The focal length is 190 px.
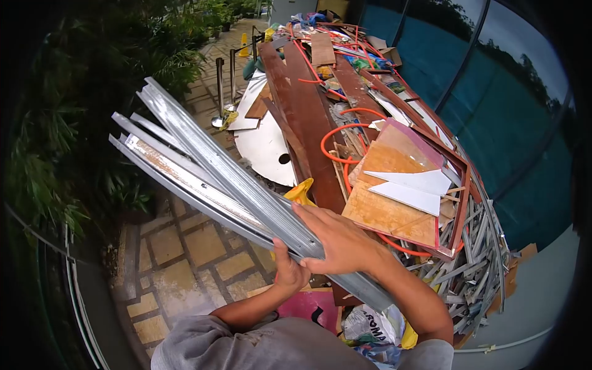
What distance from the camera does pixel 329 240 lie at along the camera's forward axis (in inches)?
11.81

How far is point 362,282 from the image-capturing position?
1.170 feet

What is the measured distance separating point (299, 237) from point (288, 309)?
1.144 metres

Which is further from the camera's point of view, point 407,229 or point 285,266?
point 407,229

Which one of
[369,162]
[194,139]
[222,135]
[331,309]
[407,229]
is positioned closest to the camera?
[194,139]

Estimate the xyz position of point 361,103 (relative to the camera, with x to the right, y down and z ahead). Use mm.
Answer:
(512, -645, 1345)

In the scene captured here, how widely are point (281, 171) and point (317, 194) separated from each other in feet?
1.915

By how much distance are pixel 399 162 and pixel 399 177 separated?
9.9 centimetres

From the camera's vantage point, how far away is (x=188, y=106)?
7.904 feet

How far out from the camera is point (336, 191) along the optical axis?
1.125 meters

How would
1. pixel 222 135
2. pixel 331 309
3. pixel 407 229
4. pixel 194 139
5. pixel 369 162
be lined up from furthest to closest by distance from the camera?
pixel 222 135 > pixel 331 309 > pixel 369 162 > pixel 407 229 > pixel 194 139

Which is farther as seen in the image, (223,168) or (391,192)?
(391,192)

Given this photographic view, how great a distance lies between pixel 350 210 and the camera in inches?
34.77

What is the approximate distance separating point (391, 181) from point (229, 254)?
124.6 centimetres

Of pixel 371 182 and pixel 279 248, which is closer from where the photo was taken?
pixel 279 248

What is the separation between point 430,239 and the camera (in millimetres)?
717

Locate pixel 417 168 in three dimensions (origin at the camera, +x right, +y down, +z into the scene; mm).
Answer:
(698, -95, 939)

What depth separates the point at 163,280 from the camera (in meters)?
1.100

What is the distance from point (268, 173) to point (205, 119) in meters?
1.346

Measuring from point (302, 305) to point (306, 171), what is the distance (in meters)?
0.987

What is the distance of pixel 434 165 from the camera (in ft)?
3.190

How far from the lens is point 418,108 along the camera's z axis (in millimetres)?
1736

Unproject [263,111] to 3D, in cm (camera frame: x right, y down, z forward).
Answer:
(-39.7, -90.2, 218.6)
